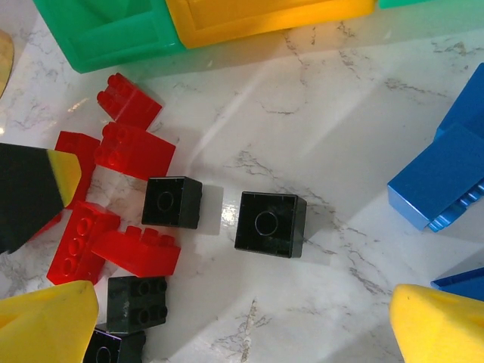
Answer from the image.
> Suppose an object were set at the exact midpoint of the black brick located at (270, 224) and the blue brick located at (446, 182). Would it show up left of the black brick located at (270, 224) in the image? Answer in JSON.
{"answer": "no"}
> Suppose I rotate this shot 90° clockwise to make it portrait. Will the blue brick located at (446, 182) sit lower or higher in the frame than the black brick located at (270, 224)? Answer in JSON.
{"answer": "lower"}
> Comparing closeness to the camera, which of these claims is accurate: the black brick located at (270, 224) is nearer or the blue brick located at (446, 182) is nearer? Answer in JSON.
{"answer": "the blue brick is nearer"}
